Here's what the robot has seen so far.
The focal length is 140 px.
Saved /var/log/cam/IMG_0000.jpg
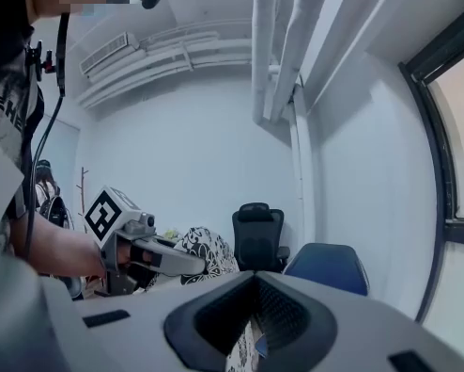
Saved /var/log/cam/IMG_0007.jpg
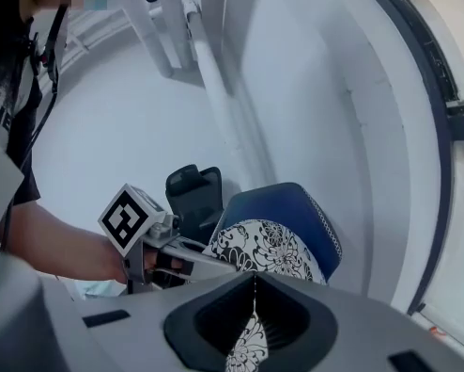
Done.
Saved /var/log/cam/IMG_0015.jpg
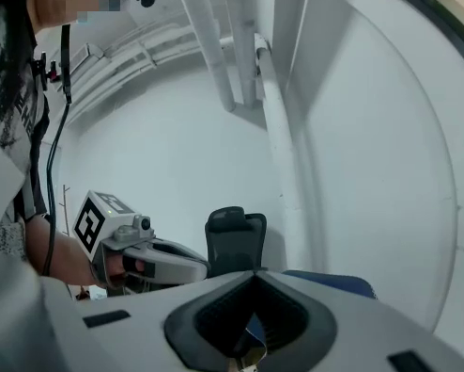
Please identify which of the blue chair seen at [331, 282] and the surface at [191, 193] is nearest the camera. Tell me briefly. The blue chair seen at [331, 282] is nearer the lens.
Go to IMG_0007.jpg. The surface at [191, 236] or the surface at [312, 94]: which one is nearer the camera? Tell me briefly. The surface at [312, 94] is nearer the lens.
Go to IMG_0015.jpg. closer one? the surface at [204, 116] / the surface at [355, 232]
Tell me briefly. It looks like the surface at [355, 232] is nearer.
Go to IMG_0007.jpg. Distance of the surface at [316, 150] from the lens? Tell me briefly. It's roughly 0.43 m from the lens.
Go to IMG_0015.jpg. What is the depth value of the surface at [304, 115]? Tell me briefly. Looks like 0.80 m.
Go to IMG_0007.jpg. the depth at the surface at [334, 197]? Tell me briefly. 0.39 m from the camera.
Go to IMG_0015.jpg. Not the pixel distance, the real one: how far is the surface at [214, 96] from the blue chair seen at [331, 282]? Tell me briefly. Around 1.75 m.
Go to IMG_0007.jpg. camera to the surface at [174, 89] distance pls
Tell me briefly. Depth: 1.23 m.
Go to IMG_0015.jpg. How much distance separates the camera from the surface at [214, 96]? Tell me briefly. 1.44 m from the camera.
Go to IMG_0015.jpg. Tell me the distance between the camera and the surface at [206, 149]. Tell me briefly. It's 1.37 m away.
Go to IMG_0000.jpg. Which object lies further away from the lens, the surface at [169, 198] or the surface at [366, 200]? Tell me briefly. The surface at [169, 198] is further away.
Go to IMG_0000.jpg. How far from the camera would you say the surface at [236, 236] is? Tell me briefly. 1.38 m, roughly.
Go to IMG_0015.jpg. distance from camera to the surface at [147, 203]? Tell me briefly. The depth is 1.43 m.
